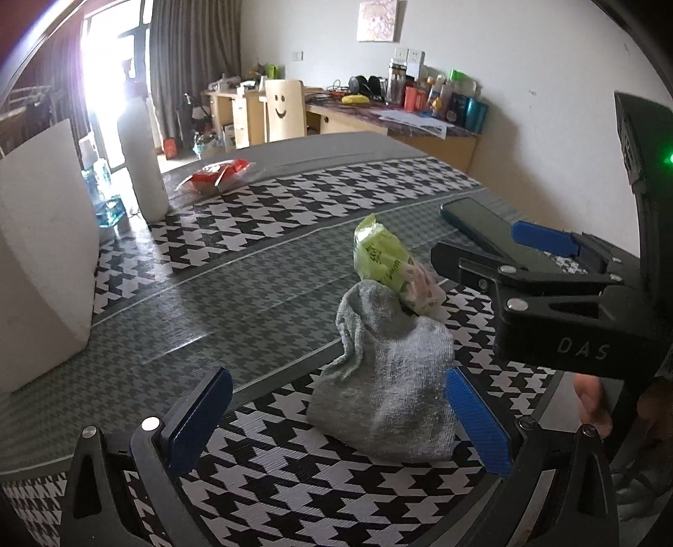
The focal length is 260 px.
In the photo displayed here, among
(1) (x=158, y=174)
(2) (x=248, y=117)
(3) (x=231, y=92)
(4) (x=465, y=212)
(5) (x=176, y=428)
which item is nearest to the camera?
(5) (x=176, y=428)

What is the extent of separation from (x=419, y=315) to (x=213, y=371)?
0.131m

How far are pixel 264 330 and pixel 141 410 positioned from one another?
0.330ft

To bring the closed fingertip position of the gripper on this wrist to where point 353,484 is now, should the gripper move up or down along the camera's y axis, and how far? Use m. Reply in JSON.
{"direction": "down", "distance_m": 0.061}

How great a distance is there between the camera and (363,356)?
0.469ft

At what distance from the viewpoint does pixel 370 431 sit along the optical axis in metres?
0.117

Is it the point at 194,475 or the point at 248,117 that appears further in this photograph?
the point at 248,117

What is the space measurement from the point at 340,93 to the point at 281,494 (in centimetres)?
138.0

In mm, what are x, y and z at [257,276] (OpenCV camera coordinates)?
(-61, -13, 190)

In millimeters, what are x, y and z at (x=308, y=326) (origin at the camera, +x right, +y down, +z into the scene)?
(-19, 21, 166)

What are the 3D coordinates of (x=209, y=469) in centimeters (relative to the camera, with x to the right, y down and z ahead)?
(-6.8, 9.2, 10.0)

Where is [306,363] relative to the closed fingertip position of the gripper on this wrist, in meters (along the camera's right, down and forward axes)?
(-0.019, 0.006, 0.018)

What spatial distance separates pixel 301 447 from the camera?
116 millimetres

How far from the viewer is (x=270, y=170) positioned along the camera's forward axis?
1.048 ft

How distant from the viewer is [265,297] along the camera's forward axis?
0.179 m

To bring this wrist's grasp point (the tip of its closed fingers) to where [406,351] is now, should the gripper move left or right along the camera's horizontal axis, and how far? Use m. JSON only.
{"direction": "right", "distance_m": 0.038}

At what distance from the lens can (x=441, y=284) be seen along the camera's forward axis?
0.659ft

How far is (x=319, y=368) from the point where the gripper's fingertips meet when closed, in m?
0.023

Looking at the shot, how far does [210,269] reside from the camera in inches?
7.55

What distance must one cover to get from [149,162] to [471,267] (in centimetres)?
29.2

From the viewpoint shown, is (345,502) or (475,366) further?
(475,366)

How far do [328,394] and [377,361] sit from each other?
0.108ft

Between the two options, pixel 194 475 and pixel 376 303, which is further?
pixel 376 303

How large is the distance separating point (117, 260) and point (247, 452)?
0.749ft

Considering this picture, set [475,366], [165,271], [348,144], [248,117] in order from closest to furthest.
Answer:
[475,366] → [165,271] → [348,144] → [248,117]

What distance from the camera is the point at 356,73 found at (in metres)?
1.134

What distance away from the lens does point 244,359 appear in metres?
0.146
